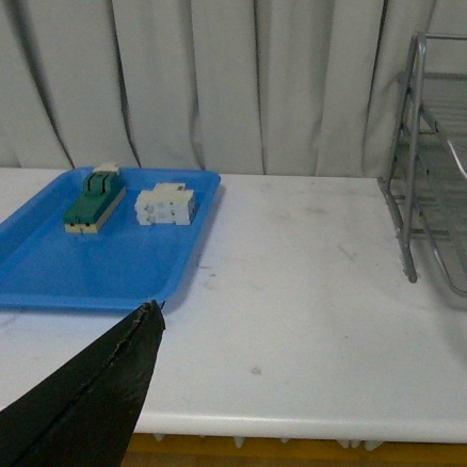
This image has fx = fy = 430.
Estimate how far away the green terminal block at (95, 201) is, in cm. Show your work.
Physical span ≈ 5.3 cm
Edge pixels: (82, 192), (111, 212)
Span in the image = √((111 − 82)² + (212 − 192)²) = 35 px
Depth = focal length × physical span / span in the image = 430 × 5.3 / 35 = 65.1 cm
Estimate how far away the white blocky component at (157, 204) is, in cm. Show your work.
Physical span ≈ 8.0 cm
Edge pixels: (135, 204), (194, 204)
Span in the image = 194 − 135 = 59 px
Depth = focal length × physical span / span in the image = 430 × 8.0 / 59 = 58.3 cm
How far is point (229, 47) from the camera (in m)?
0.617
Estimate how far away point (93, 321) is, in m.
0.450
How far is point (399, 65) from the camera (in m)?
0.633
